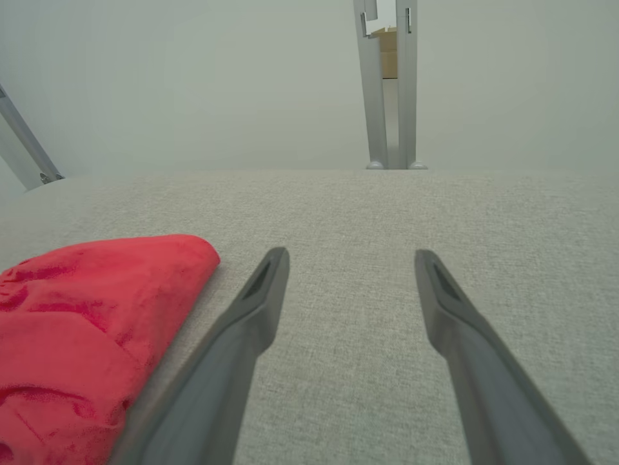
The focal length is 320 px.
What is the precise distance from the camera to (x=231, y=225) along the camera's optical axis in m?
0.302

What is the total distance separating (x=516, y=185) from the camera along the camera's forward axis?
28.0 centimetres

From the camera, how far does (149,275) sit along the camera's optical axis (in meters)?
0.199

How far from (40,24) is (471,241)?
0.984 metres

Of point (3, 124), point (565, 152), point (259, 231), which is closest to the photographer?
point (259, 231)

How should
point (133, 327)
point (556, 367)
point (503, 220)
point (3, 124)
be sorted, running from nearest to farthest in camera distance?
point (556, 367)
point (133, 327)
point (503, 220)
point (3, 124)

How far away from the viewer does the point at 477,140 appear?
0.560m

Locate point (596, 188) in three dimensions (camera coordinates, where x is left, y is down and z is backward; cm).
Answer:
(-25.2, -3.8, -25.3)

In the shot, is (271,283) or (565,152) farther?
(565,152)

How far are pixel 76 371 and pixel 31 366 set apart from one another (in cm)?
2.2

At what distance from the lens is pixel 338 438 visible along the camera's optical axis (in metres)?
0.143

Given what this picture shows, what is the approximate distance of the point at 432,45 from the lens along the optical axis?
1.634ft

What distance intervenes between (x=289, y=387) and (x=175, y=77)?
0.718 metres

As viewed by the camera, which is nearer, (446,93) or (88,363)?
(88,363)

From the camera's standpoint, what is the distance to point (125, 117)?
80.0 centimetres

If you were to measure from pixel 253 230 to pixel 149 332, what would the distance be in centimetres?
12.7

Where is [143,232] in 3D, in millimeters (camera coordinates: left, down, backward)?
(159, 0, -321)

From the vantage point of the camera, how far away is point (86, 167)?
0.952 m

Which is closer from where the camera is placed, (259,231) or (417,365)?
(417,365)

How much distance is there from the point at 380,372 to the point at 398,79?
53.2 cm

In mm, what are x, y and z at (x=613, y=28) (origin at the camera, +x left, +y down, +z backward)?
(-439, -296, -401)

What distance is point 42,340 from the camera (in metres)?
0.167

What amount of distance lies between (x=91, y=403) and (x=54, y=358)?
3.2cm
